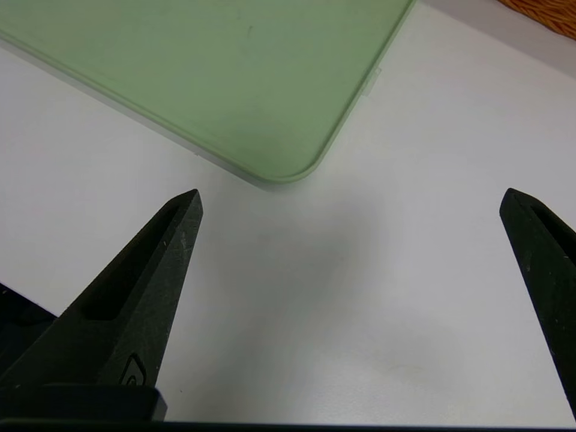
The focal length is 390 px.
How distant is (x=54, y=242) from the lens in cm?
27.3

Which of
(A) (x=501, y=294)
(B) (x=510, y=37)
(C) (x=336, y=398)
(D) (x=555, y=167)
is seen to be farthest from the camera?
(B) (x=510, y=37)

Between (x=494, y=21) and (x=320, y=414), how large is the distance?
1.175ft

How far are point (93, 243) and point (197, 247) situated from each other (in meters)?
0.069

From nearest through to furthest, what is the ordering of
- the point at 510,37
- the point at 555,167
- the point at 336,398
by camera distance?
the point at 336,398, the point at 555,167, the point at 510,37

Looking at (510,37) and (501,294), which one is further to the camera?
(510,37)

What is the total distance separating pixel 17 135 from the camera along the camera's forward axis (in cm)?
29.4

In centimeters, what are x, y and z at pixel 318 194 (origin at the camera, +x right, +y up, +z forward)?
(2.3, 1.6, 28.7)

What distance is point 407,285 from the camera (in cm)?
26.9

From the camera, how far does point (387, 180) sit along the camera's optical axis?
0.291 meters

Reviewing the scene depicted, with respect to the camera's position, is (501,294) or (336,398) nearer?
(336,398)

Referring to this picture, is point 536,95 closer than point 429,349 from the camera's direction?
No

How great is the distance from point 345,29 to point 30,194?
272mm

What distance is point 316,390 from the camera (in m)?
0.248

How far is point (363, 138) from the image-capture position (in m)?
0.301

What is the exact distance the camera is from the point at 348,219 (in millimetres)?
282

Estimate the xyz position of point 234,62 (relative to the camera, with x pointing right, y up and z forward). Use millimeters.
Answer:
(-42, 123, 314)

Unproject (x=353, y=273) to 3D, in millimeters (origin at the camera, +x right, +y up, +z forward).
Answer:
(46, -40, 270)

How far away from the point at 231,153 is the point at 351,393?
0.186m

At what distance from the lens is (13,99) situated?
0.992ft

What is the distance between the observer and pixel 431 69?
0.321 m

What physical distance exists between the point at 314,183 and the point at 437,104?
4.97 inches

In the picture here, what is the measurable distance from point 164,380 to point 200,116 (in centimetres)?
18.7
